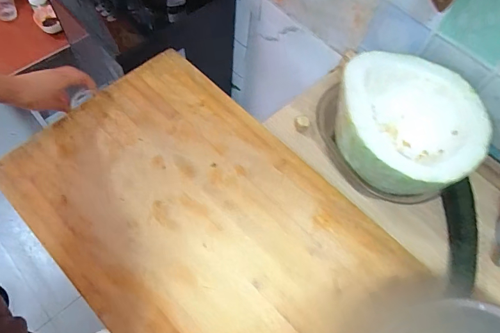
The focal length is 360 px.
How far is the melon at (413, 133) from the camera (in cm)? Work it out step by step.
Opposite edges: (334, 125), (491, 125)
Real span ≈ 23.2 cm
Apparent span = 491 - 334 = 157 px
Depth = focal length × real span / apparent span = 360 × 23.2 / 157 = 53.2 cm
